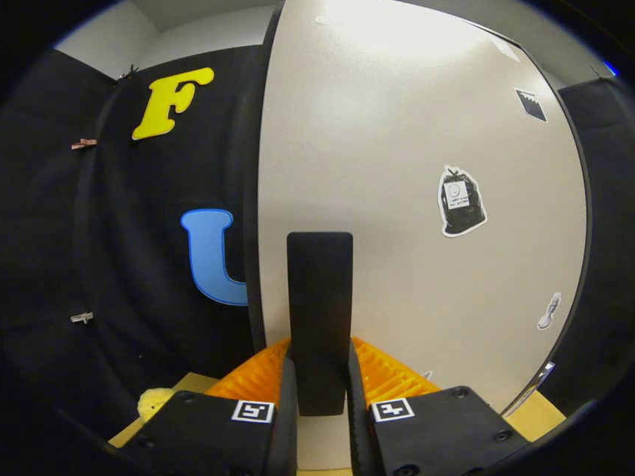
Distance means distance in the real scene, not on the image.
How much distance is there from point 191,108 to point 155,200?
343 mm

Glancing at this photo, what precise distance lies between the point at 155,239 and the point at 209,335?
356 millimetres

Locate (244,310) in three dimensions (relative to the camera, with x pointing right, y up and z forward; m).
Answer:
(-0.195, -0.221, 0.604)

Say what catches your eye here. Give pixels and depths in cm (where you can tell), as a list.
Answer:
- shoe cabinet door (414, 131)
- dark upright bar handle (320, 294)
- largest (460, 201)
- small metal fitting (537, 380)
- black booth wall (161, 257): 59.4 cm

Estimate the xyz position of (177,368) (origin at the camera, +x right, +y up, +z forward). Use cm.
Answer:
(-49.6, -52.5, 63.4)

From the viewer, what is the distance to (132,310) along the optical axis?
1.950 ft

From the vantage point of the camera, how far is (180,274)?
0.598m

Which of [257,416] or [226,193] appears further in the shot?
[226,193]

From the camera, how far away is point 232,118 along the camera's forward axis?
1.952ft

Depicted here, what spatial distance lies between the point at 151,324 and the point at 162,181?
510mm

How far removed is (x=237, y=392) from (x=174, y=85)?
964 millimetres

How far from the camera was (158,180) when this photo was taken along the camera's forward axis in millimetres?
586

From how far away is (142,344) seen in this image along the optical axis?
60.6 centimetres

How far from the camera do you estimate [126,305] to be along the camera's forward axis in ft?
1.935

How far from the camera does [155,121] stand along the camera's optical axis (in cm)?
57.4

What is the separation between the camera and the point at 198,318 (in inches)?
23.75

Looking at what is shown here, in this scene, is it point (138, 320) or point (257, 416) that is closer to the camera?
point (257, 416)
